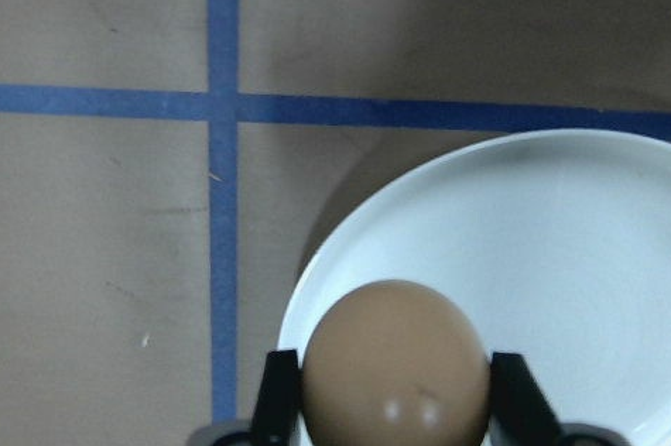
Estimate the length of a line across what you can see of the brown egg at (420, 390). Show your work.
Real span ~ 3.8 cm
Edge pixels: (303, 390), (489, 390)
Span in the image = 489 - 303 = 186 px
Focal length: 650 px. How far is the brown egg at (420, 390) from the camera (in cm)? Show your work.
Depth = focal length * real span / span in the image = 650 * 3.8 / 186 = 13.3 cm
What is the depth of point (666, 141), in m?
0.216
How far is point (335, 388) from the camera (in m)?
0.129
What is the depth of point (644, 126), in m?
0.214
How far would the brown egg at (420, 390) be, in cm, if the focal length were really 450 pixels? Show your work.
Depth = focal length * real span / span in the image = 450 * 3.8 / 186 = 9.2 cm
